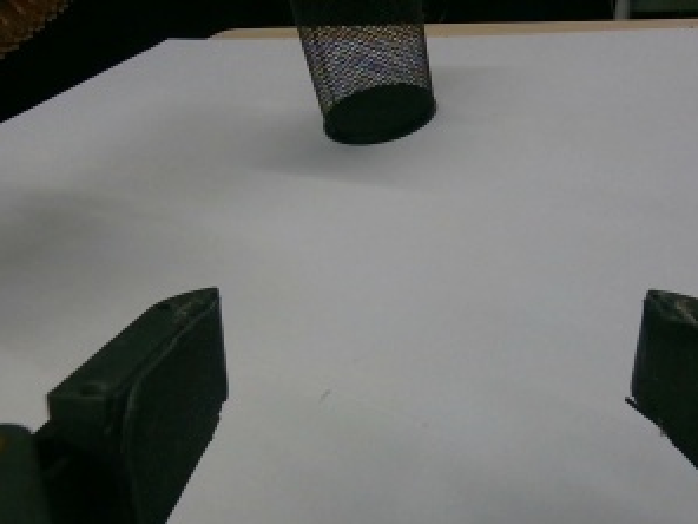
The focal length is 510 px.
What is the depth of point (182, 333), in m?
0.076
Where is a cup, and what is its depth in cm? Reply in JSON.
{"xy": [361, 34], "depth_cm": 29.9}
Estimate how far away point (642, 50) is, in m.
0.372
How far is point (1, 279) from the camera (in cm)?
30.7
